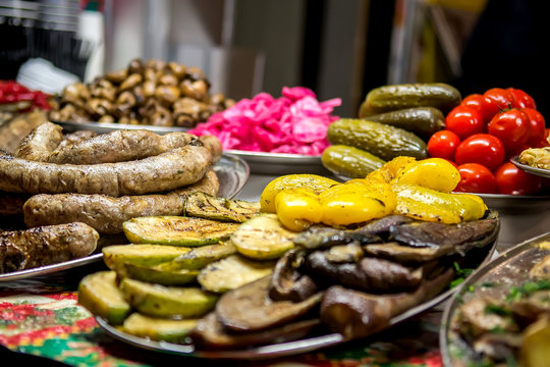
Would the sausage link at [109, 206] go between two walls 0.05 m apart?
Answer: Yep.
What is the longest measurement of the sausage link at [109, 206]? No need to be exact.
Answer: Around 0.19 m.
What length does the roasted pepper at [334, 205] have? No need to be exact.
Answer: Around 0.10 m.
